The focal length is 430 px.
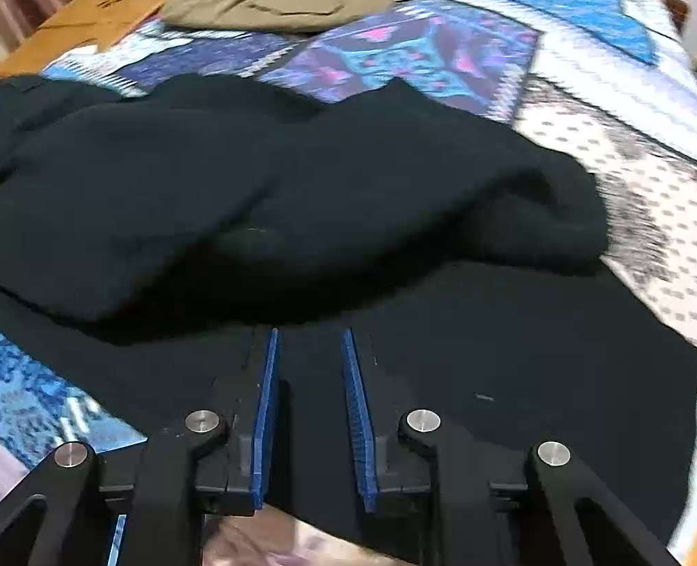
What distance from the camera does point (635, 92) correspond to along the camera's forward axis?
0.342 metres

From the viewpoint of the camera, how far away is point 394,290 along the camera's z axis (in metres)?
0.186

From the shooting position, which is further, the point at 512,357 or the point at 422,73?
the point at 422,73

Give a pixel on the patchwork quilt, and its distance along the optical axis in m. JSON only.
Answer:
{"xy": [458, 53], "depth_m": 0.354}

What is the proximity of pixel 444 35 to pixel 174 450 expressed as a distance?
1.361 ft

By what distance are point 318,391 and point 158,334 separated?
0.070 m

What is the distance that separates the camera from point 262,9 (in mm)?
446

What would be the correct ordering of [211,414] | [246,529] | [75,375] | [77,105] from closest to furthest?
[211,414], [246,529], [75,375], [77,105]

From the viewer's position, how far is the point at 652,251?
10.55 inches

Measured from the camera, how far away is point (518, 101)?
336 millimetres

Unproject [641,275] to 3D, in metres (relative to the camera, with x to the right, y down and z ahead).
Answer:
(0.210, 0.001, 0.254)

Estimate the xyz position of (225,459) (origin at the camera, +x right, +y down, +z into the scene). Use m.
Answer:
(-0.022, 0.033, 0.072)

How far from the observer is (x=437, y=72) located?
0.344 metres

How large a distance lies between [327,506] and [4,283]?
7.68 inches

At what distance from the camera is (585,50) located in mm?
358

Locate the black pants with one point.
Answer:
(263, 207)

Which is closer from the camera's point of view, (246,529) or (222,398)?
(222,398)

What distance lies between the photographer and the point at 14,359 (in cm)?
15.0

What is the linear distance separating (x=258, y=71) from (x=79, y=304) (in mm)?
250
